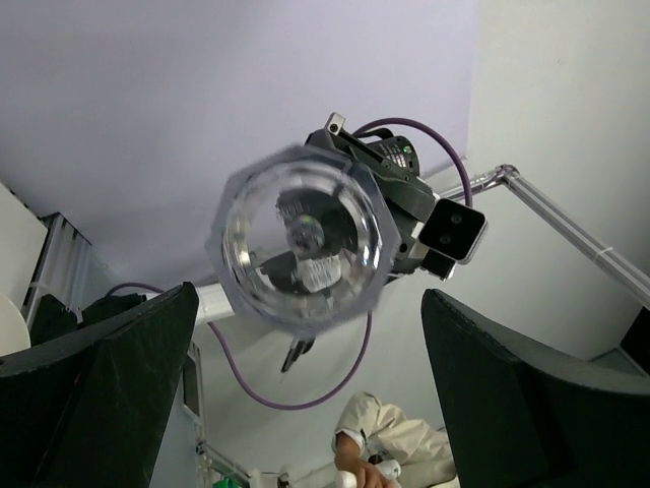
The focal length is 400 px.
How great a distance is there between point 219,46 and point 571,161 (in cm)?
105.4

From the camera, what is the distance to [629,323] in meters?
2.331

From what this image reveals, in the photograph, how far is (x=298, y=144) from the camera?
2.598 feet

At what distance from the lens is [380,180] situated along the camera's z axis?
0.247 metres

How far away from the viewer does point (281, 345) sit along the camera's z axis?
4.117ft

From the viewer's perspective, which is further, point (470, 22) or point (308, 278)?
point (470, 22)

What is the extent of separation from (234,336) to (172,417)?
322 mm

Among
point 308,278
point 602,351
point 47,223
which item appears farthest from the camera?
point 602,351

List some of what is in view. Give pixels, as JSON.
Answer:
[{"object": "glass", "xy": [300, 245]}]

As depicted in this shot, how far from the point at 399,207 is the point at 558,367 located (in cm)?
21.1

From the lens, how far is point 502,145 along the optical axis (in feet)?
3.410

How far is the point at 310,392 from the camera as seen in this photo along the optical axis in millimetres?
1501

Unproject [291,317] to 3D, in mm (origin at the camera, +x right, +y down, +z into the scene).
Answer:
(-11, 26, 143)

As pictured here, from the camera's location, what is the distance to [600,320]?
2.124 metres

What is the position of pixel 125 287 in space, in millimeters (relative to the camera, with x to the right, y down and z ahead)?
(-434, 89, 866)

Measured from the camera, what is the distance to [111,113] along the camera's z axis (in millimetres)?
639

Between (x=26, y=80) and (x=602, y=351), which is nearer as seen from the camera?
(x=26, y=80)

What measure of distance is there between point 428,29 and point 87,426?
81.3 centimetres
